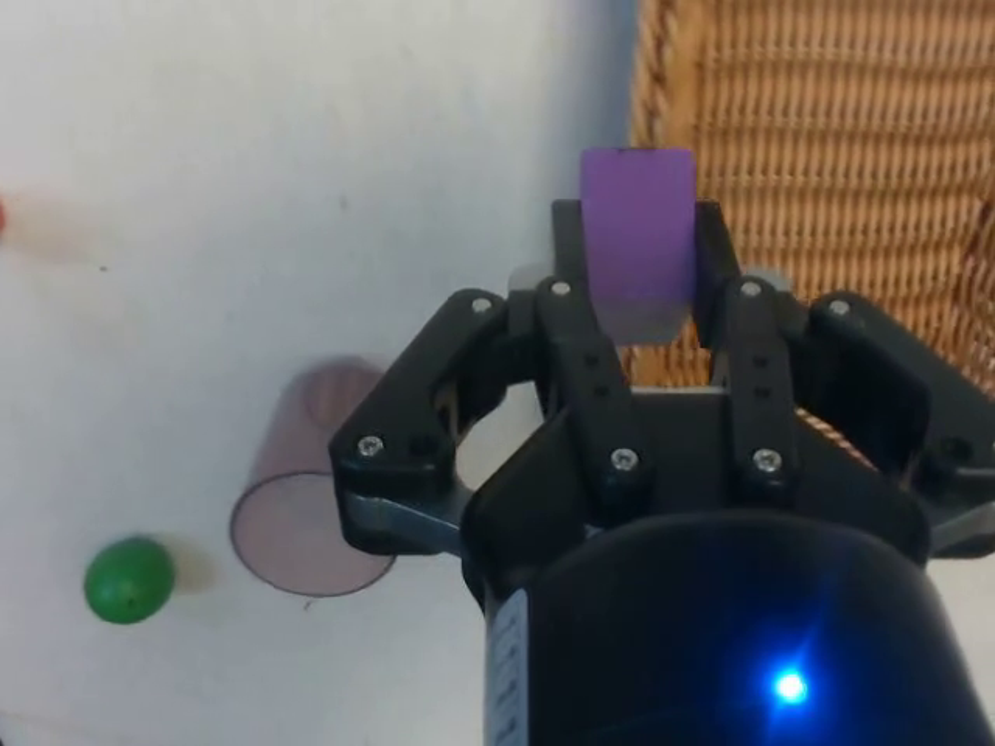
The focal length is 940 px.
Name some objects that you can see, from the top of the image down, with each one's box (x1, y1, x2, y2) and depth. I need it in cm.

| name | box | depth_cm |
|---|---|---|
| wicker basket | [623, 0, 995, 395] | 38.1 |
| green ball | [84, 538, 176, 625] | 49.2 |

